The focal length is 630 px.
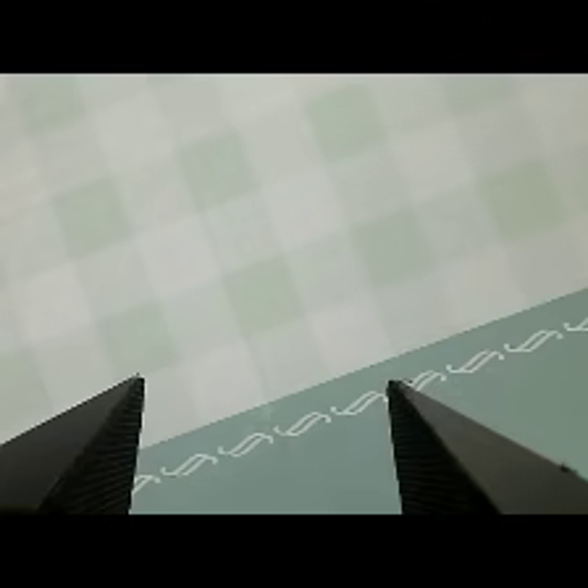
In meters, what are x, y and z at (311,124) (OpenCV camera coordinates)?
(0.022, -0.104, 0.365)

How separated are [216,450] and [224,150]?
17.3 cm

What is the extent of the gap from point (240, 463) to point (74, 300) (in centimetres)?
13.5

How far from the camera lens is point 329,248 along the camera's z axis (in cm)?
36.3

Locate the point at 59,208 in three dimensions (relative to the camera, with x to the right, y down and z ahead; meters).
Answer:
(-0.126, -0.056, 0.369)

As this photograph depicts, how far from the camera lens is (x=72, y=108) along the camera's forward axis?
1.212ft

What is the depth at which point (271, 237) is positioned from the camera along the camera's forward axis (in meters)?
0.364

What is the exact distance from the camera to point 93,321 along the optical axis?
36.6 cm

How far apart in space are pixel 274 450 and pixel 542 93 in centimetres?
25.6

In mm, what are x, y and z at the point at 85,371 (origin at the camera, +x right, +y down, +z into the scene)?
(-109, 39, 366)

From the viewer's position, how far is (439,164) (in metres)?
0.363

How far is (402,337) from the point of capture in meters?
0.361

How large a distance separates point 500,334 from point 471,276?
0.121 ft

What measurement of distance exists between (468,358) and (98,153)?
24.5 centimetres

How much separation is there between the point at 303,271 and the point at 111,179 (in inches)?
4.89

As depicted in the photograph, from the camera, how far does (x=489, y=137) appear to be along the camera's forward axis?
36.2 cm

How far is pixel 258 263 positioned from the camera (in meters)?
0.364

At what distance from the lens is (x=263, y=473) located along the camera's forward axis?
362 mm
